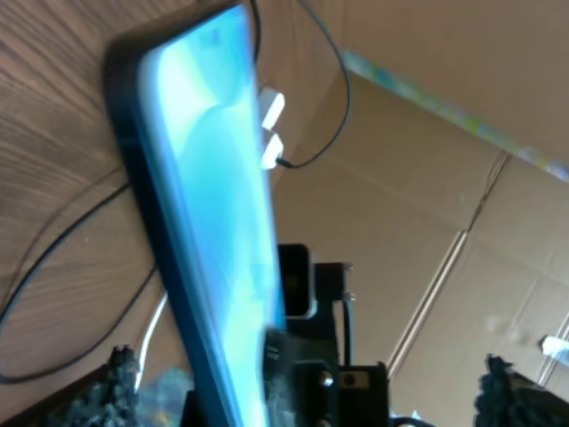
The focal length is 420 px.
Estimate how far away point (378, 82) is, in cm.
100.3
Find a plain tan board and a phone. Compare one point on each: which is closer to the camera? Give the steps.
Plain tan board: pixel (537, 224), depth ≈ 96.5 cm
Phone: pixel (180, 78), depth ≈ 6.7 cm
Comparison: 6.7 < 96.5
Answer: phone
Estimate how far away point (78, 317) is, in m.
0.42
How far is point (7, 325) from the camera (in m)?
0.32
